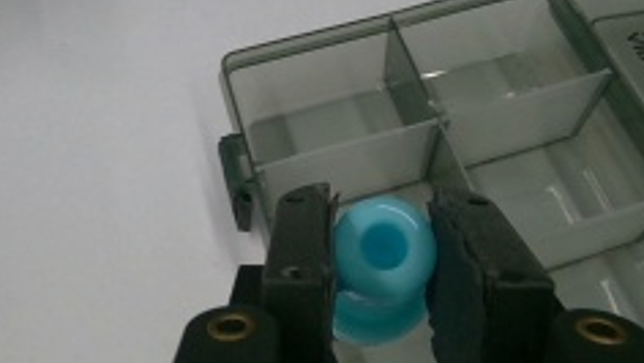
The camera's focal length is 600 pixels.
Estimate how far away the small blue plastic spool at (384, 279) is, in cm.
9.9
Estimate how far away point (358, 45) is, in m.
0.226
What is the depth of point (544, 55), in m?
0.247
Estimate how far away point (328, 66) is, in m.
0.230
